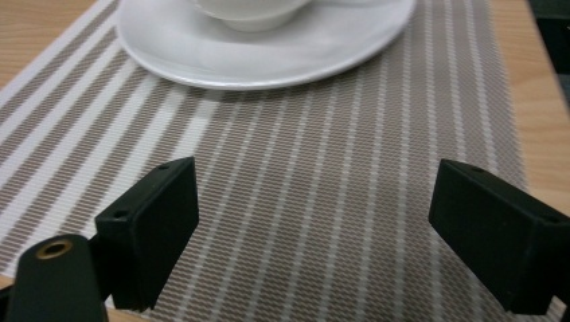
Estimate how far from the lens the placemat located at (x=323, y=193) is. (in inches) approx. 5.1 inches
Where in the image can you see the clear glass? I can't see the clear glass here.
At what distance from the camera does the plate located at (x=268, y=61) appear (inches)? approx. 7.0 inches
